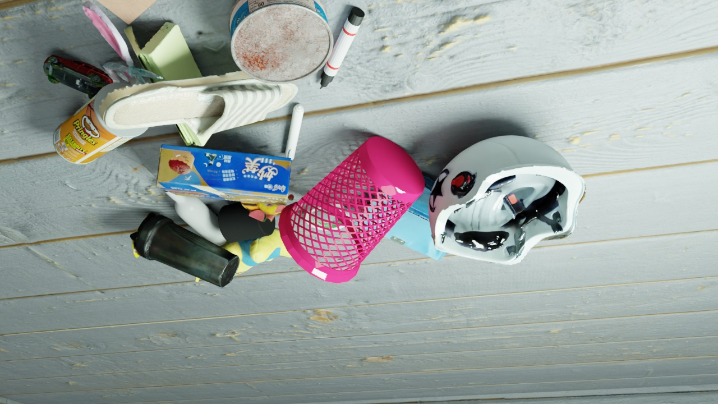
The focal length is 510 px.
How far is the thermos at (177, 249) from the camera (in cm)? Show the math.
Edge pixels: (131, 234), (235, 272)
Real size parallel to the image plane ≈ 22.8 cm
Size in the image = sqrt((235 - 131)^2 + (272 - 234)^2) = 111 px
Distance = focal length * real size / size in the image = 510 * 22.8 / 111 = 104.8 cm
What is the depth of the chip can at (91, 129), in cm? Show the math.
Edge pixels: (126, 84), (61, 157)
Real size parallel to the image plane ≈ 14.4 cm
Size in the image = sqrt((126 - 61)^2 + (157 - 84)^2) = 98 px
Distance = focal length * real size / size in the image = 510 * 14.4 / 98 = 74.9 cm
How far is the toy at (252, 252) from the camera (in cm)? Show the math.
Edge pixels: (224, 248), (278, 230)
Real size parallel to the image plane ≈ 12.9 cm
Size in the image = sqrt((278 - 224)^2 + (248 - 230)^2) = 57 px
Distance = focal length * real size / size in the image = 510 * 12.9 / 57 = 115.4 cm
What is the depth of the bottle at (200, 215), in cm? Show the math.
Edge pixels: (167, 192), (223, 244)
Real size parallel to the image plane ≈ 15.6 cm
Size in the image = sqrt((223 - 167)^2 + (244 - 192)^2) = 76 px
Distance = focal length * real size / size in the image = 510 * 15.6 / 76 = 104.7 cm
